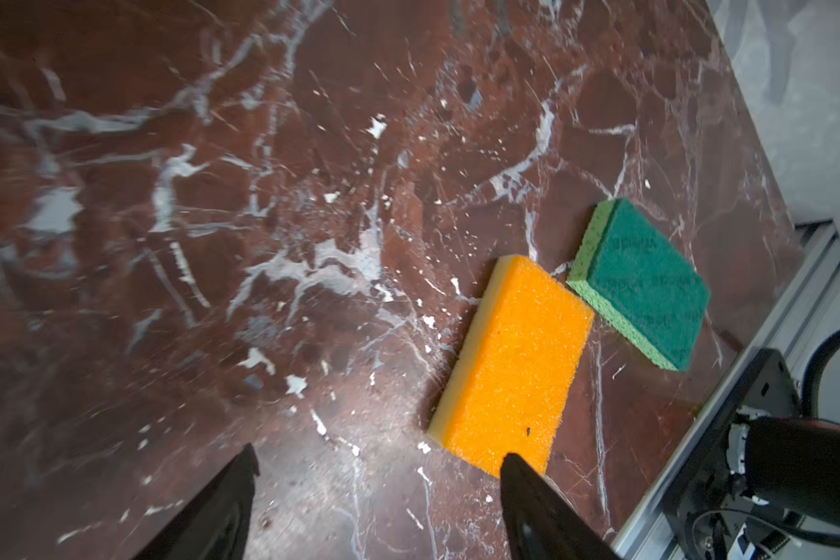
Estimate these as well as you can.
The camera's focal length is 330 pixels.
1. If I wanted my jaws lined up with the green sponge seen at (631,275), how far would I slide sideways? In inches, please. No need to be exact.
Measured left/right from the fingertips, the green sponge seen at (631,275) sits 7 inches right.
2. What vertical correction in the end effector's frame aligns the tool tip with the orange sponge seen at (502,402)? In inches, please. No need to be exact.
The gripper's vertical error to the orange sponge seen at (502,402), expressed in its own frame, is 2 inches down.
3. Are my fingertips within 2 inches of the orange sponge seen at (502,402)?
no
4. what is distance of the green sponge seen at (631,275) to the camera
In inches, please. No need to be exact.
The camera's distance to the green sponge seen at (631,275) comes out to 9 inches.
